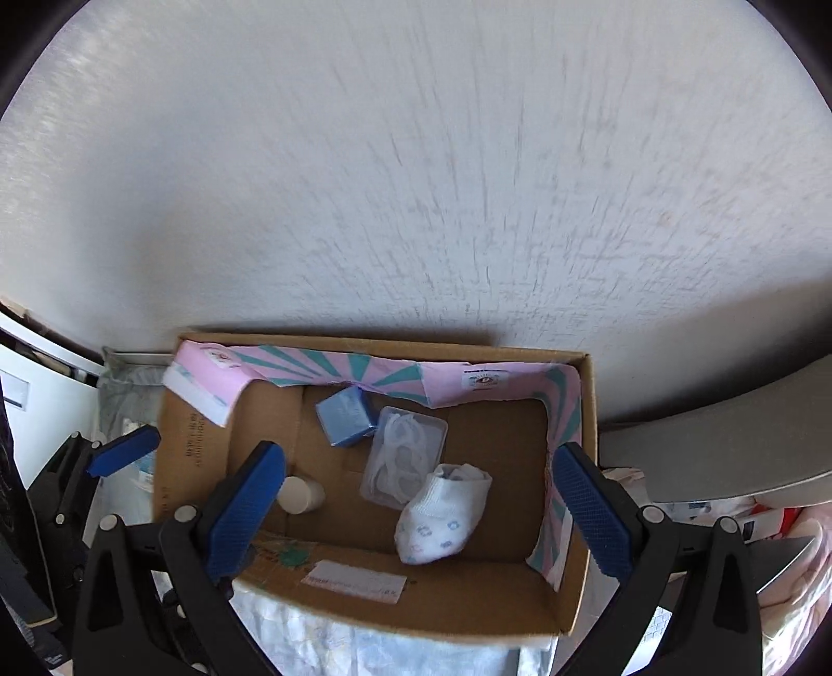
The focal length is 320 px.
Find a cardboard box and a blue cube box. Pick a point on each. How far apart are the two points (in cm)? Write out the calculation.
Cardboard box: pixel (395, 611), depth ≈ 15.4 cm
Blue cube box: pixel (346, 416), depth ≈ 26.4 cm
Difference across the image ≈ 12.1 cm
Depth difference = 26.4 − 15.4 = 11.0 cm
Distance = √(difference across the image² + depth difference²) = √(12.1² + 11.0²) = 16.4 cm
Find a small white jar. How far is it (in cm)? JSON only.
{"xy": [300, 495], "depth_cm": 25.5}
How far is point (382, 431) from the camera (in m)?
0.265
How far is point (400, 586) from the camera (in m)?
0.185
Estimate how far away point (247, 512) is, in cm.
7.4
